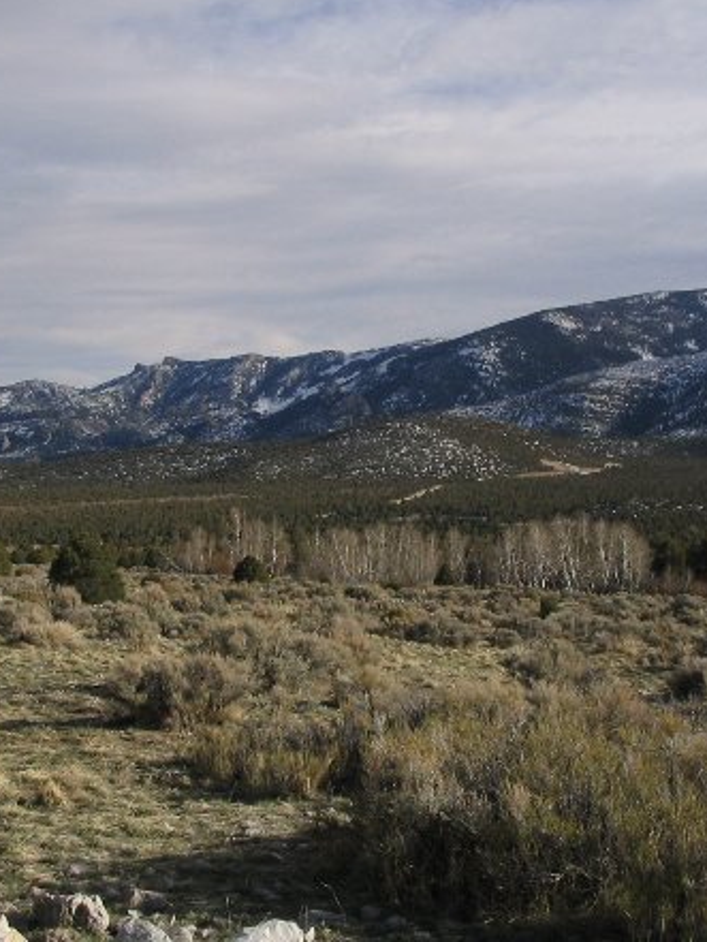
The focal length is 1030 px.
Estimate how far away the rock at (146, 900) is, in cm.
650.0
